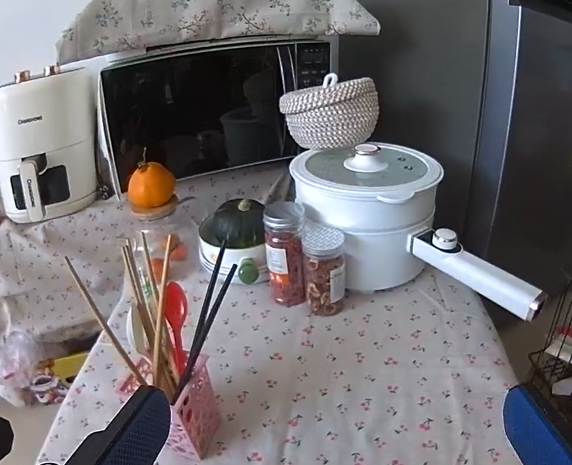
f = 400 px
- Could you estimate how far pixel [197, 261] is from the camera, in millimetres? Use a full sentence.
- Pixel [197, 261] appears at a camera distance of 717 millimetres.
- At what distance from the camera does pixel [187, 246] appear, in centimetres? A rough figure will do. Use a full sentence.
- Pixel [187, 246] is at a depth of 71 centimetres.
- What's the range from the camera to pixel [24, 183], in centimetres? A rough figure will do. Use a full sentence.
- Along the camera's viewing axis, pixel [24, 183] is 62 centimetres out.
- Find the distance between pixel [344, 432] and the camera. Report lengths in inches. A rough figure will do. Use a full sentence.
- Measured from the camera, pixel [344, 432] is 16 inches away.
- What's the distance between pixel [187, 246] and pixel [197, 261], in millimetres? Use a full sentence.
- Pixel [197, 261] lies at a distance from pixel [187, 246] of about 32 millimetres.
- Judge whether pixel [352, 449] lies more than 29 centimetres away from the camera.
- Yes
